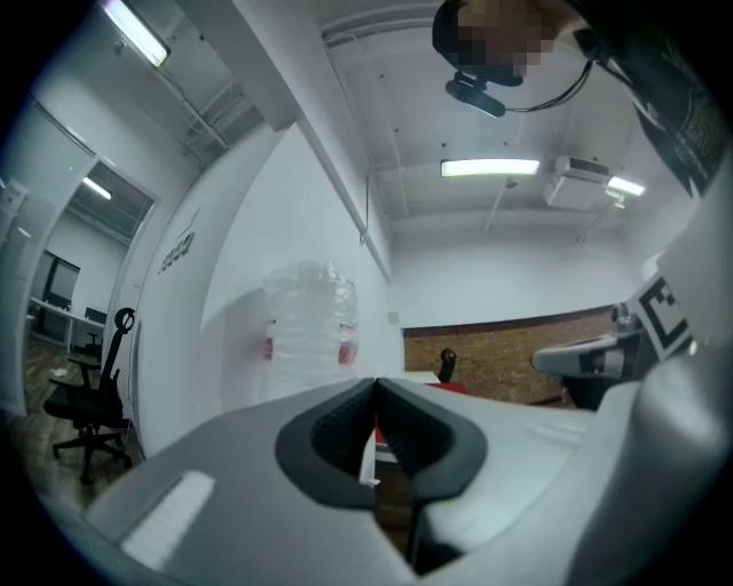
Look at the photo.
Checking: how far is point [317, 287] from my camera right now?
39.9 centimeters or so.

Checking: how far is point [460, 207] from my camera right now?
233.4 centimeters or so.

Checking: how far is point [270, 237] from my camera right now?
53.2 centimeters or so.

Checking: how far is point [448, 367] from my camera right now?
176.9 centimeters or so.

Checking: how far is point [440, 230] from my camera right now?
277.9 centimeters or so.

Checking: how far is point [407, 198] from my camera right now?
228.6 centimeters or so.

